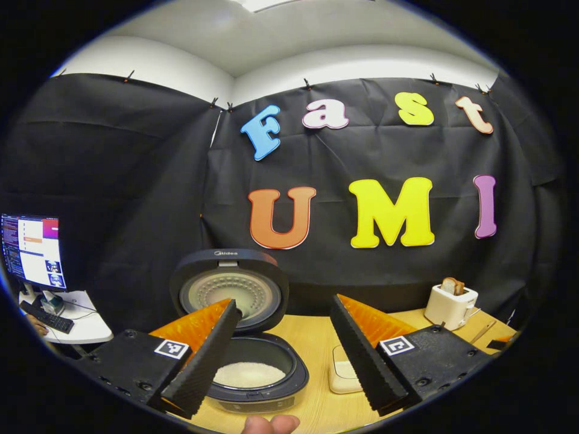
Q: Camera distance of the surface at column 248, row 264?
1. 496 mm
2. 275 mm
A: 2. 275 mm
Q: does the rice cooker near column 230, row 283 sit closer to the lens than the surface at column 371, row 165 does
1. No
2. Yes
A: 2. Yes
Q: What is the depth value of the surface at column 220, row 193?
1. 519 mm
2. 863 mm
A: 2. 863 mm
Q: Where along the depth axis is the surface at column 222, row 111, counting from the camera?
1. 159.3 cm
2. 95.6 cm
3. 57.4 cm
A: 2. 95.6 cm
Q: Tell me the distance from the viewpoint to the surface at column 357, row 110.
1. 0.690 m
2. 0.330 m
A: 1. 0.690 m
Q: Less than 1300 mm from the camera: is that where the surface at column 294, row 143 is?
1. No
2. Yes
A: 2. Yes
